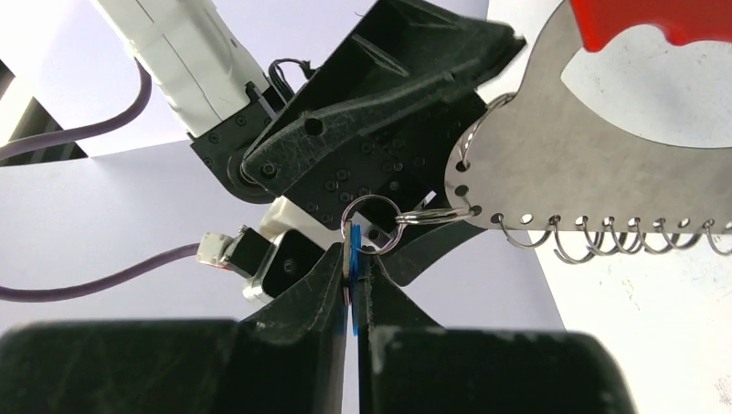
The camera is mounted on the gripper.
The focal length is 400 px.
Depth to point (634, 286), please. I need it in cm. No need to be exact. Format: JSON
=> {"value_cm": 40}
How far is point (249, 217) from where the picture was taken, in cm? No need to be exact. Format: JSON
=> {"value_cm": 81}
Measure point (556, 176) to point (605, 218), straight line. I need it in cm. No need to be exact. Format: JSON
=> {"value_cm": 3}
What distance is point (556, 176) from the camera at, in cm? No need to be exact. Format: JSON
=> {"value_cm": 15}
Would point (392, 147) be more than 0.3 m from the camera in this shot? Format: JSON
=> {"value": false}
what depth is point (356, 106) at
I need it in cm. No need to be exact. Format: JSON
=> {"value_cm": 15}
